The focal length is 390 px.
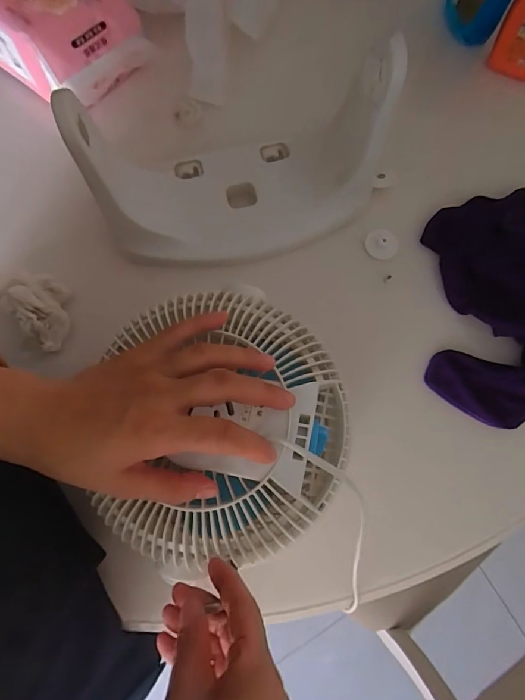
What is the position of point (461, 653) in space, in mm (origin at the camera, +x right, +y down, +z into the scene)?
(499, 763, 985)

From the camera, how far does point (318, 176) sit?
41.5 cm

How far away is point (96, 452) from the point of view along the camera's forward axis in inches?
8.26

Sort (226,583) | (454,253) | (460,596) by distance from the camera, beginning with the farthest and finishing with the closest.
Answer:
(460,596) > (454,253) > (226,583)

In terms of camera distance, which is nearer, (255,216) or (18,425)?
(18,425)

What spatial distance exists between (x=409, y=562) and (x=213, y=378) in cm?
26.9

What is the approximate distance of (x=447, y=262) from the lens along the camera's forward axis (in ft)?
1.38

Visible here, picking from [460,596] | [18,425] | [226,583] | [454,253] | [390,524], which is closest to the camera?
[18,425]

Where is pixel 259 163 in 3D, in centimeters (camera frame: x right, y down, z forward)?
(-0.4, -20.8, 43.8)

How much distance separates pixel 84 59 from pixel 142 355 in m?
0.39

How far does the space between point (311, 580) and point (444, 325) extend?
0.28 metres

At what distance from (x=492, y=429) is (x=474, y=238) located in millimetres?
196

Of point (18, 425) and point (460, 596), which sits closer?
point (18, 425)

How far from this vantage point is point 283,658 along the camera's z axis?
973mm

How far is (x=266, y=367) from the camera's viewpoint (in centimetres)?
25.6

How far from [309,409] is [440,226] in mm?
285

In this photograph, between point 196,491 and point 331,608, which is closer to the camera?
point 196,491

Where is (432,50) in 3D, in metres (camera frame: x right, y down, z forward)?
(0.223, -0.392, 0.515)

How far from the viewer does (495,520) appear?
0.37 metres

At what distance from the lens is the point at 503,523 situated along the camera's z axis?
0.36 metres

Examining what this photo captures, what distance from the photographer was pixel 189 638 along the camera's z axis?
20.8cm

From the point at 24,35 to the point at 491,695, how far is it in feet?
2.83

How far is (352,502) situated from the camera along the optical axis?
36.7 centimetres
